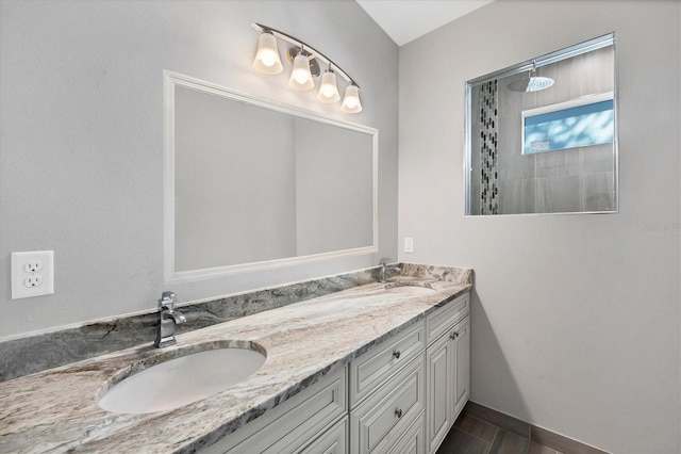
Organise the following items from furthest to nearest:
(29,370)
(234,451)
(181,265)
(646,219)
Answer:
(646,219) → (181,265) → (29,370) → (234,451)

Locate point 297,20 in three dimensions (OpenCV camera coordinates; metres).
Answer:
(-0.22, -1.05, 1.46)

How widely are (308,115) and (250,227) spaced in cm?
68

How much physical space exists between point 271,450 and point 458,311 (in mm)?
1338

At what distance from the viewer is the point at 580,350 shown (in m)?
1.51

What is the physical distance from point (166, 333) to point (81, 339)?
218 mm

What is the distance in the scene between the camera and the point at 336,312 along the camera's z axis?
1.31m

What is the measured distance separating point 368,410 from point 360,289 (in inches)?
31.0

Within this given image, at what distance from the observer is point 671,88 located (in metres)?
1.28

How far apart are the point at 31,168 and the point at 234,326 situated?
2.57ft

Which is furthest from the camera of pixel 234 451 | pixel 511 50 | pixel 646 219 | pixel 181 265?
pixel 511 50

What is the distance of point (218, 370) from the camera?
3.24 feet

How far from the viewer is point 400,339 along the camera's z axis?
1.19m

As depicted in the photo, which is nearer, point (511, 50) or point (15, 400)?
point (15, 400)

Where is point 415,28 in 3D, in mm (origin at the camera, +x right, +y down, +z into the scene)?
(525, -1389, 2006)

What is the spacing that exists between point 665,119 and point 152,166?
2162 mm

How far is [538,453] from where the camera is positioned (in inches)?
60.9

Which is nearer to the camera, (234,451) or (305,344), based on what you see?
(234,451)

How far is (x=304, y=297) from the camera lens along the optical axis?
1491 mm

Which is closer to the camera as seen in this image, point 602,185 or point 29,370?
point 29,370

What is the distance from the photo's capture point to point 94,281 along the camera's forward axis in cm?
89

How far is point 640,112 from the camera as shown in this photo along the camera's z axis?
1352 millimetres

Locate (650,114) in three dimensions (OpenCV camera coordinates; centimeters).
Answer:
(144, -52, 133)
